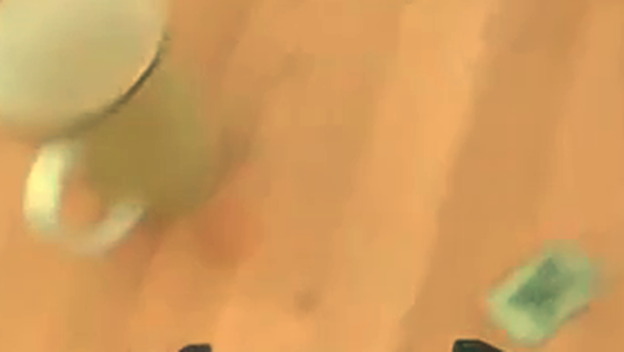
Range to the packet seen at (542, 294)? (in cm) 36.0
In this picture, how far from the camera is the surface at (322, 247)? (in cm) 39.2
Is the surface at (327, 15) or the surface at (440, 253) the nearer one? surface at (440, 253)
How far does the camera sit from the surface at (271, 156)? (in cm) 42.3
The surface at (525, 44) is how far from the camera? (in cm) 42.8
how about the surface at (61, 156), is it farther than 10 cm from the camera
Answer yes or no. yes
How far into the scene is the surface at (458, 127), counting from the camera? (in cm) 41.1
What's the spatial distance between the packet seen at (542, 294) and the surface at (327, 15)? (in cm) 21.3
